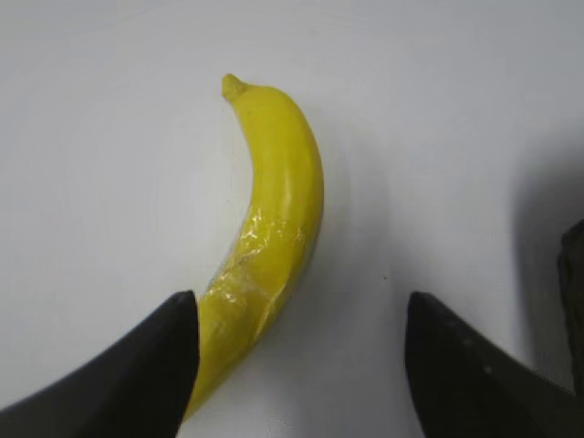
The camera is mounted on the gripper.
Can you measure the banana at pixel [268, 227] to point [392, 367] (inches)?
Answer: 3.9
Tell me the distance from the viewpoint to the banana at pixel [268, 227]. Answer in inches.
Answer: 7.9
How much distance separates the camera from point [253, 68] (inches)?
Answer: 9.6
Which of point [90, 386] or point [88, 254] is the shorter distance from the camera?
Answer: point [90, 386]
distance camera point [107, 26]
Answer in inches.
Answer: 9.8
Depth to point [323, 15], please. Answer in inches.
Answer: 9.6
